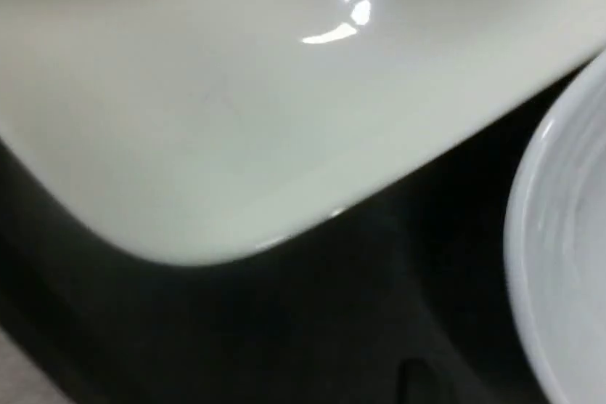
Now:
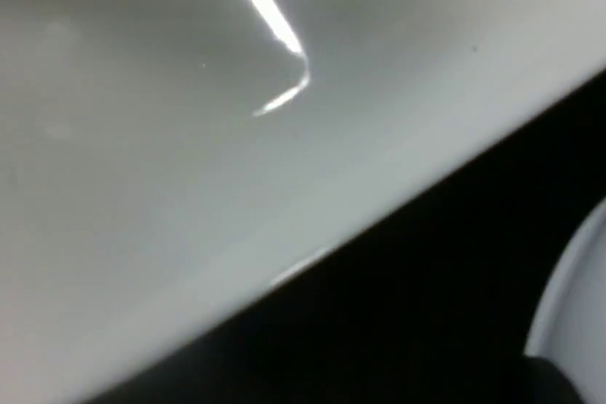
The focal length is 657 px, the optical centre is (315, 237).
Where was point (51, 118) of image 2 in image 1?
[243, 40]
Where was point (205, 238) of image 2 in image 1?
[347, 131]
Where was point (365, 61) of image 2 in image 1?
out of view
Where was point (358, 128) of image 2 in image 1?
[463, 47]
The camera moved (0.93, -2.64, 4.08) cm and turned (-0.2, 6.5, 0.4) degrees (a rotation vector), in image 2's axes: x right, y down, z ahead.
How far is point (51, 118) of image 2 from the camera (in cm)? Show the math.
Same point in image 1: (243, 40)
Lens distortion: small
Corrected for the turn = (243, 40) rotated by (0.2, -6.5, -0.4) degrees = (165, 34)
Shift in x = 165 − 51 = 114 px
Pixels from centre = 165 − 315 = -150 px
Depth = (focal length × move right − pixels from centre × move ahead) ÷ shift = (657 × 0.93 − (-150) × 4.08) ÷ 114 = (611.01 − (-612)) ÷ 114 = 1223.01 ÷ 114 = 10.7 cm
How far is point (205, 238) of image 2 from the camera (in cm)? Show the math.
Same point in image 1: (347, 131)
Lens distortion: small
Corrected for the turn = (347, 131) rotated by (0.2, -6.5, -0.4) degrees = (272, 129)
Shift in y = 129 − 238 = -109 px
Pixels from centre = 129 − 237 = -108 px
Depth = (focal length × move down − pixels from centre × move ahead) ÷ shift = (657 × (-2.64) − (-108) × 4.08) ÷ (-109) = (-1734.48 − (-440.64)) ÷ (-109) = -1293.84 ÷ (-109) = 11.9 cm
